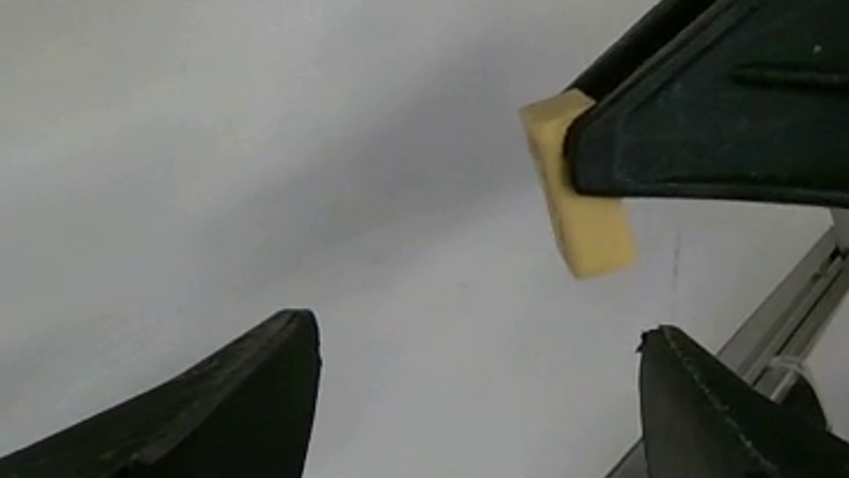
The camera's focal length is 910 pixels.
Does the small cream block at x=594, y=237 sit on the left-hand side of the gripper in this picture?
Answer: no
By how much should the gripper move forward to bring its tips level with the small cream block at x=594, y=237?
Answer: around 0.030 m
